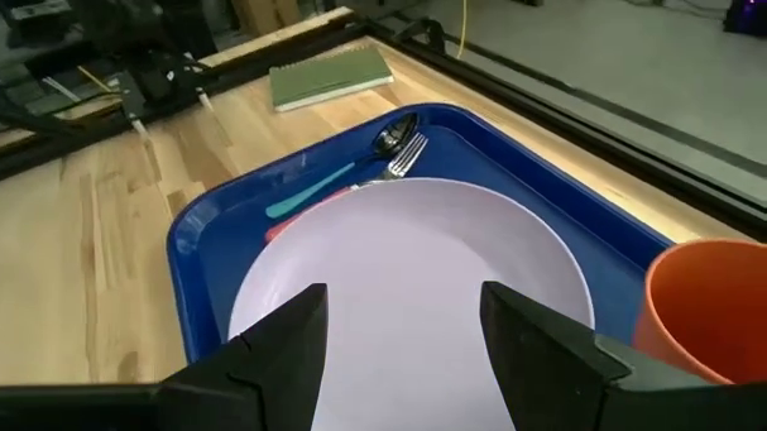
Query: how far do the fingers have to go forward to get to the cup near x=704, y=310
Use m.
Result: 0.096m
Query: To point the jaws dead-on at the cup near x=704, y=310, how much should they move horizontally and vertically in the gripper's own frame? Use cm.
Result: right by 16.9cm; down by 6.3cm
